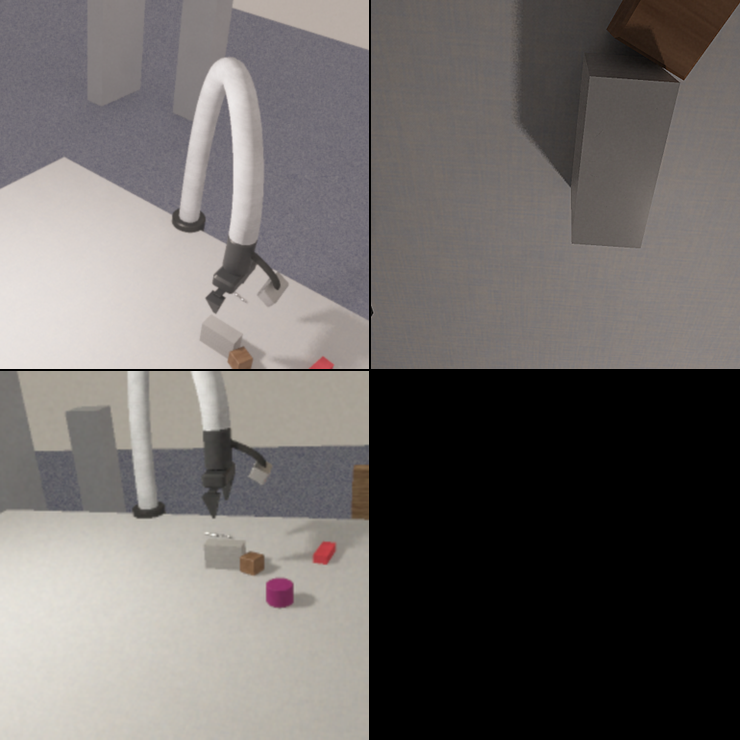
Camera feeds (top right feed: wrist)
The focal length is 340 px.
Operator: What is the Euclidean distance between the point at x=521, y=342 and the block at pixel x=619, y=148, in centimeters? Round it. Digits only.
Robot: 21
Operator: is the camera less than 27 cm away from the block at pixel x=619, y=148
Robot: yes
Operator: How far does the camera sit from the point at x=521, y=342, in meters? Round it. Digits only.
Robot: 0.28
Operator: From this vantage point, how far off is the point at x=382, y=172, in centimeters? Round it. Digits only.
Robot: 21
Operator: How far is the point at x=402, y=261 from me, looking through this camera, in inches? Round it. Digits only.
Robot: 10
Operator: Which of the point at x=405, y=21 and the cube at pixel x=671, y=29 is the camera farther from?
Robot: point at x=405, y=21
